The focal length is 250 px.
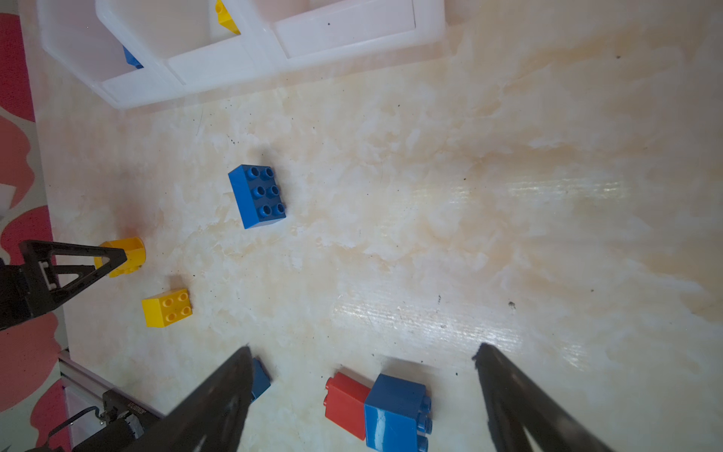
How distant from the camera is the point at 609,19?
13.1cm

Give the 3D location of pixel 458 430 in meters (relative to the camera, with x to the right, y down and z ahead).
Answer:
(0.070, 0.149, 0.187)

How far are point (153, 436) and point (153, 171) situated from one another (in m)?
0.358

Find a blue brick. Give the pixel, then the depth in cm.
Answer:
(397,414), 17.2 cm

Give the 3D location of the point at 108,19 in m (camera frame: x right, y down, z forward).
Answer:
(-0.194, -0.139, 0.190)

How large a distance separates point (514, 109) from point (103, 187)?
1.760ft

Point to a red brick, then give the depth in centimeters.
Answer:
[347,403], 20.8 centimeters

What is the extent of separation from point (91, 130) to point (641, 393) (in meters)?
0.649

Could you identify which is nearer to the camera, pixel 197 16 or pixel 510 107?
pixel 510 107

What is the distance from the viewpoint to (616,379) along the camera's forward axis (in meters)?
0.145

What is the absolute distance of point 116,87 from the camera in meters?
0.262

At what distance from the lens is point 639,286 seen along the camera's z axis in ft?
0.448

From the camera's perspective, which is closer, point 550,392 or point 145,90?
point 550,392

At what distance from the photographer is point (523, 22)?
147 millimetres

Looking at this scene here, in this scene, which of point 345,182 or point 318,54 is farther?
point 345,182

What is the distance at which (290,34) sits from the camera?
164mm

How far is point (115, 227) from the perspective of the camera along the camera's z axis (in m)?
0.376

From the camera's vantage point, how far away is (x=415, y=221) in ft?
0.606

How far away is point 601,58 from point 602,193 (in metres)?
0.067
